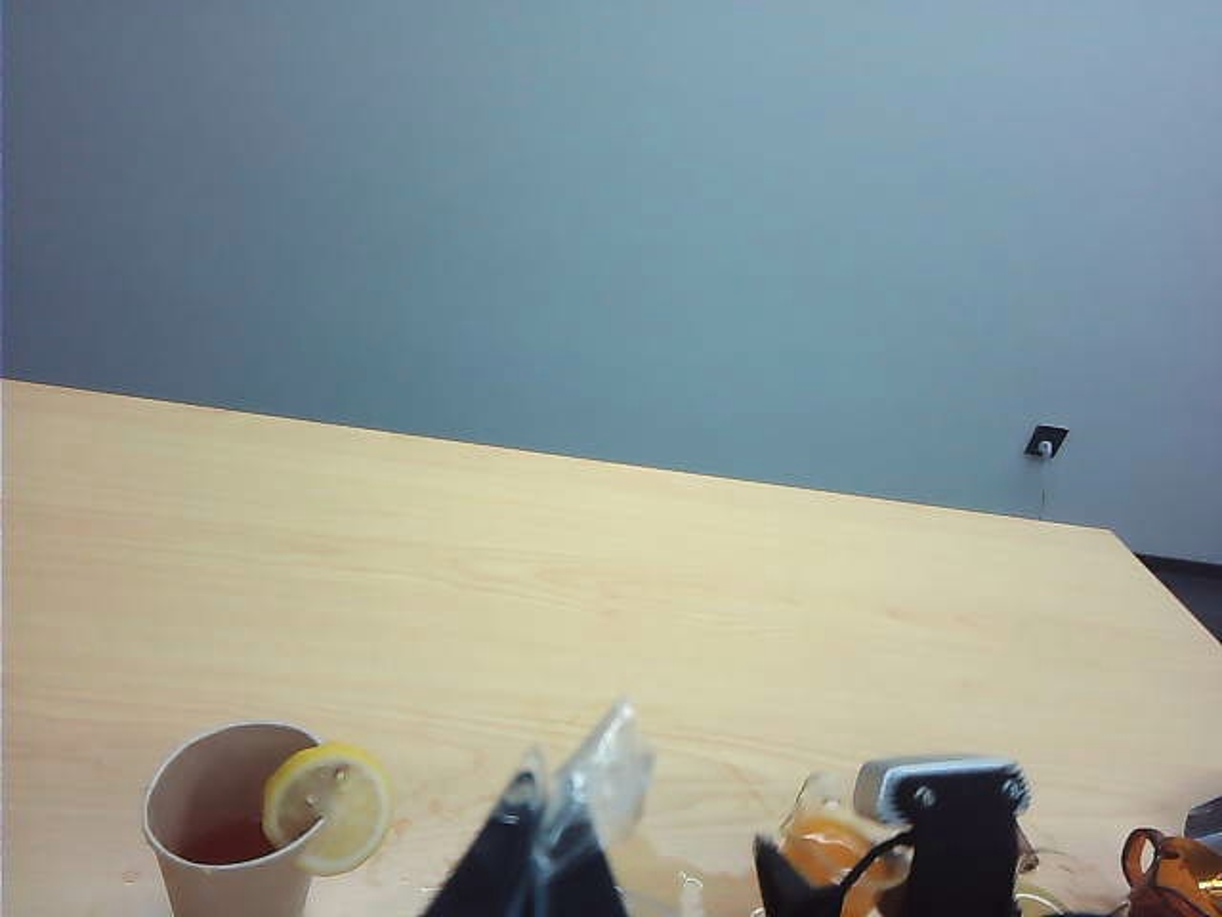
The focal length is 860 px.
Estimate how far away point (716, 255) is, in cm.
179.9
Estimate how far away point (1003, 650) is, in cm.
73.2
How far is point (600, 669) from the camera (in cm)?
60.9
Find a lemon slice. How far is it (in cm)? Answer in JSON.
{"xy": [333, 782], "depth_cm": 36.9}
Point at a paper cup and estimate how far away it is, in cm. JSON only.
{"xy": [205, 793], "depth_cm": 38.9}
